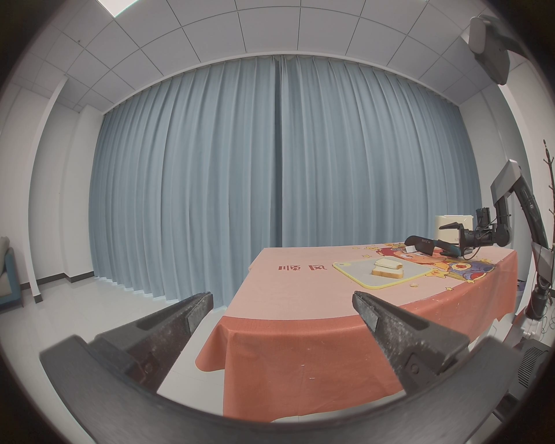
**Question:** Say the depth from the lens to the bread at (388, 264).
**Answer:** 0.37 meters

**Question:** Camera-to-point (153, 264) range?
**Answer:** 1.30 meters

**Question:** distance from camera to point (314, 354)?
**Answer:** 0.16 meters

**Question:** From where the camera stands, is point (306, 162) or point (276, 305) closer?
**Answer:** point (276, 305)

